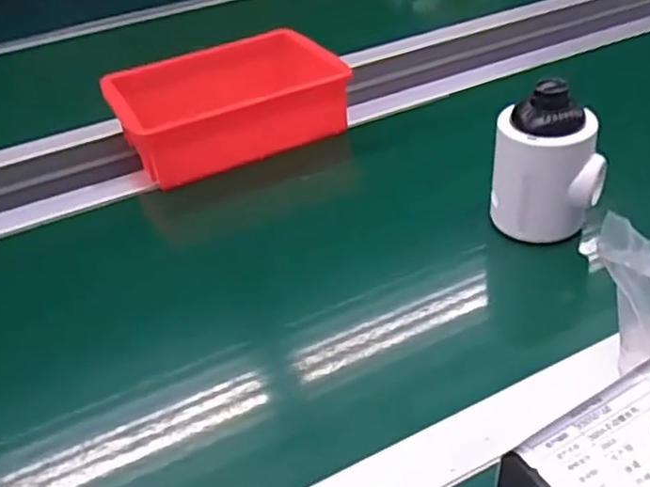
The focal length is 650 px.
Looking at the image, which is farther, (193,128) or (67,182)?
(67,182)

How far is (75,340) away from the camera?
3.613ft

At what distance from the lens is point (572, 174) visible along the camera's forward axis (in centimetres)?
50.7

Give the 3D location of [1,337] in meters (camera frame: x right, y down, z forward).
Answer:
(-0.484, 0.141, 0.988)

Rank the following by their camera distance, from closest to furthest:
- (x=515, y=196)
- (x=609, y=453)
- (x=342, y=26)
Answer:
(x=609, y=453) < (x=515, y=196) < (x=342, y=26)

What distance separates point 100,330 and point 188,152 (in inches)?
22.36

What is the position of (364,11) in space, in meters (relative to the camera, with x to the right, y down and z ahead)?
(0.092, -0.538, 1.516)

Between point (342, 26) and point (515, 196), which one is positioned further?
point (342, 26)

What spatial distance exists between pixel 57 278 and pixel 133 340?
20.5 cm

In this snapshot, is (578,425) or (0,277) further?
(0,277)

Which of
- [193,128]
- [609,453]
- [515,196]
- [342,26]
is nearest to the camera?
[609,453]

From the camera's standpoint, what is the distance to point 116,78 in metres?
0.735

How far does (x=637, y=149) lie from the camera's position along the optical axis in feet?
5.692

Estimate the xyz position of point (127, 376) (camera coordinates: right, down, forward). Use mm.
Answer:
(-351, 236, 1167)

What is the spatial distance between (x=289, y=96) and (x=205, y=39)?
0.920m

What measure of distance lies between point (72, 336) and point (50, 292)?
9.4 centimetres

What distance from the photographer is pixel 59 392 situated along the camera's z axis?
3.542 feet

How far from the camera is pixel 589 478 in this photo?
215 millimetres

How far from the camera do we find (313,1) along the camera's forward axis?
1.514 metres

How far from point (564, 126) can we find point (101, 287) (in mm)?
834

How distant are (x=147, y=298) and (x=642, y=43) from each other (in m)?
1.327

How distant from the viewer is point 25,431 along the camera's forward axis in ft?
3.409

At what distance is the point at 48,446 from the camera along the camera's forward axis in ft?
3.507
